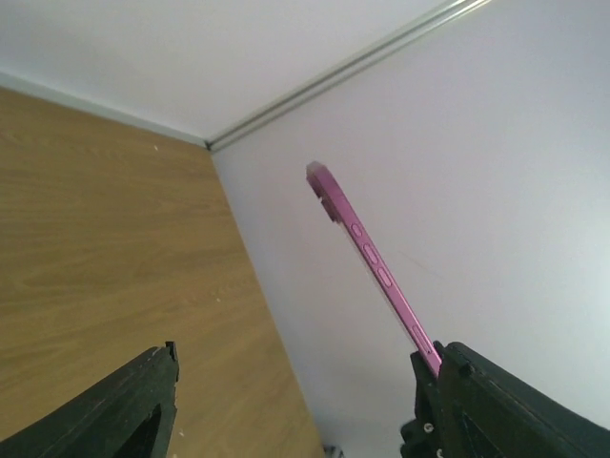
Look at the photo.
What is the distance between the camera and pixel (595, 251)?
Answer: I'd say 634 millimetres.
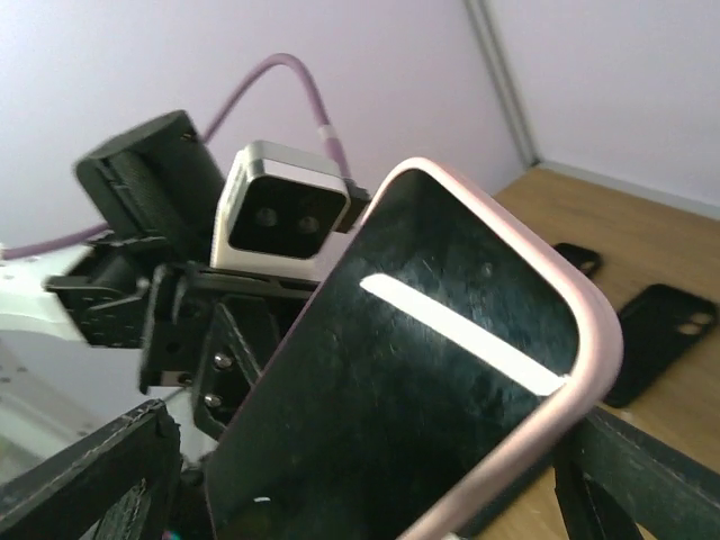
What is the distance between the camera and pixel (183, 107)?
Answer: I'd say 654 millimetres.
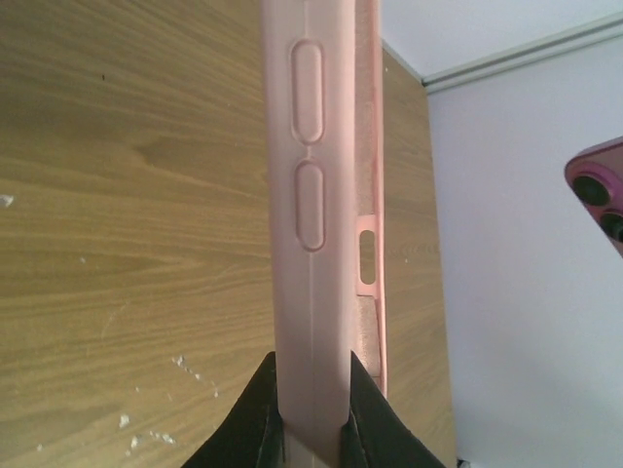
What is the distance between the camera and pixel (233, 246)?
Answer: I'd say 286 millimetres.
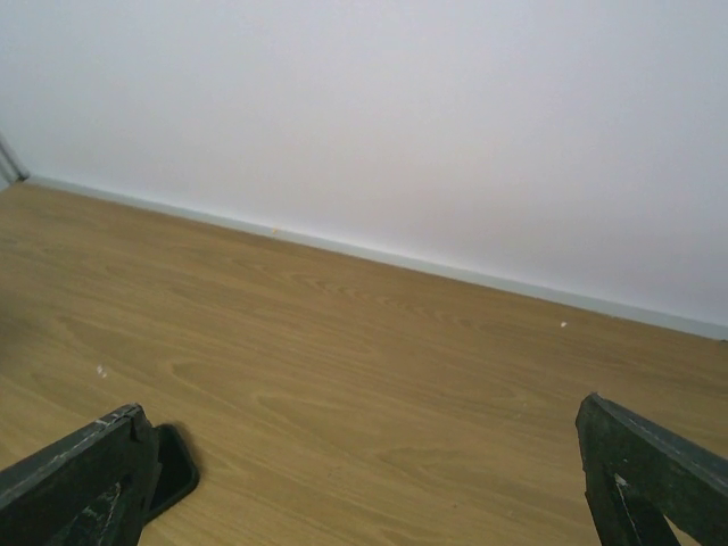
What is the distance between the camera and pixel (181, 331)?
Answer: I'd say 519 millimetres.
